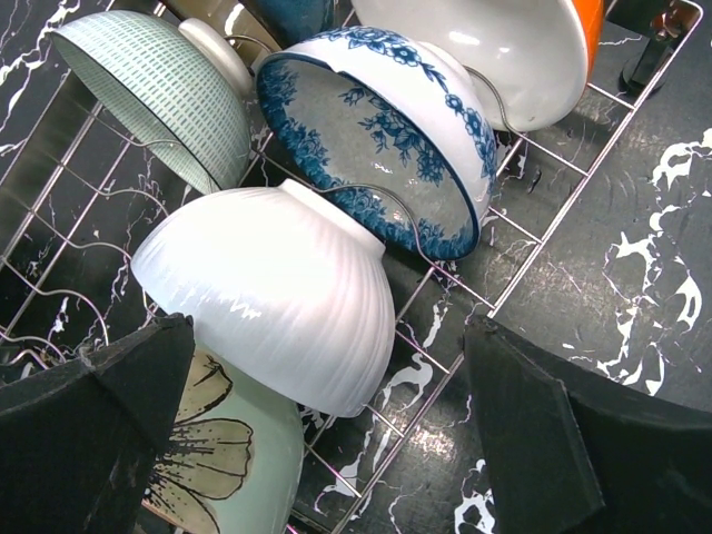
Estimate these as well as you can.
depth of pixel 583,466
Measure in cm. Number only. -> 7.6
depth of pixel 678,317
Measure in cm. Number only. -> 25.3
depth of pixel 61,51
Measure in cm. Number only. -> 24.2
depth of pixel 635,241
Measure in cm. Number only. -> 26.3
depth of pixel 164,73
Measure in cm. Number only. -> 21.0
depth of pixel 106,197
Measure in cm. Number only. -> 36.0
